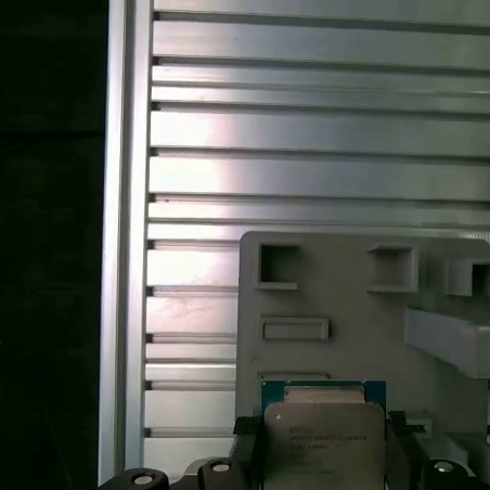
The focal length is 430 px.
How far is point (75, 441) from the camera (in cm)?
116.7
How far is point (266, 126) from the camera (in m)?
0.374
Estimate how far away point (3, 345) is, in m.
1.163
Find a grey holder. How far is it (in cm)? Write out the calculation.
Location: (484, 351)
Endpoints: (456, 367), (464, 320)
Span in pixels = sqrt((464 - 456)^2 + (367 - 320)^2) = 48 px
Actual span ≈ 2.8 cm
Distance = focal length * actual span / span in pixels = 430 * 2.8 / 48 = 25.1 cm
